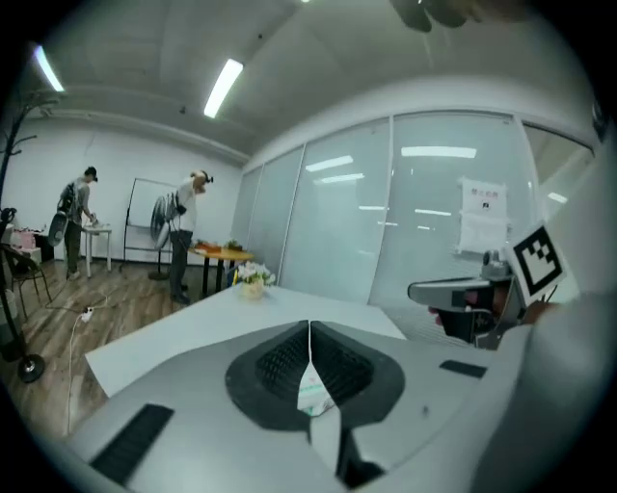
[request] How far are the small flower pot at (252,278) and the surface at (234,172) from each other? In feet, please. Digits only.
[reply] 12.4
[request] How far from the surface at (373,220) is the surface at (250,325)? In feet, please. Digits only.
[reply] 3.6
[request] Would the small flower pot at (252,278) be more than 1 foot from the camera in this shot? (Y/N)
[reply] Y
